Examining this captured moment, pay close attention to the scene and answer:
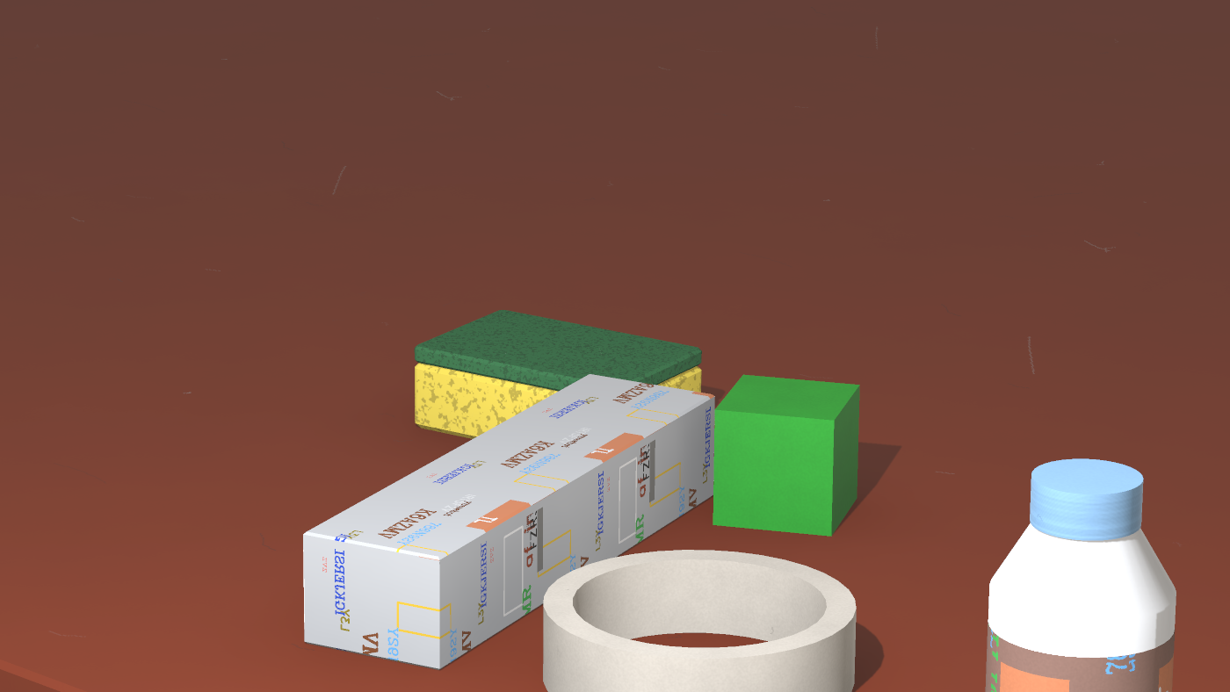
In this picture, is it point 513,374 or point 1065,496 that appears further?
point 513,374

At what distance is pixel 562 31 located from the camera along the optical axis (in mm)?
2179

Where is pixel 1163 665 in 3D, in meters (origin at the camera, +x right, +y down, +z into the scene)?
(0.148, 0.086, 1.222)

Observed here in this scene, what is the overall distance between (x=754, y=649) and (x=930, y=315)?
42.8 centimetres

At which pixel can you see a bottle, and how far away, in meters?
(1081, 590), 1.209 meters

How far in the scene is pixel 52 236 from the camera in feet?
5.986

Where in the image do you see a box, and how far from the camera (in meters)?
(506, 520), 1.392 meters

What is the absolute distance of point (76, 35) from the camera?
2.162 metres

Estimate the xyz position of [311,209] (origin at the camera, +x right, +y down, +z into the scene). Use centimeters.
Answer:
(-12.5, -5.6, 186.7)

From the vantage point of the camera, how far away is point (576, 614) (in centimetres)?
134.7

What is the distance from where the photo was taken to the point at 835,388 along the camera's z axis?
1508 mm

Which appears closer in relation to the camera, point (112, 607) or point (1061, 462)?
point (1061, 462)

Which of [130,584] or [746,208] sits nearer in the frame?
[130,584]

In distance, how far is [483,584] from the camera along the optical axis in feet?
4.542

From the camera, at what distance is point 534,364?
61.57 inches

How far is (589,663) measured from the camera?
4.354 ft

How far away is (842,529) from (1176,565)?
0.111 m

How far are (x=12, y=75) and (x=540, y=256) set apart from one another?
38.6 centimetres

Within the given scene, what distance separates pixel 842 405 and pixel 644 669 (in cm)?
20.0
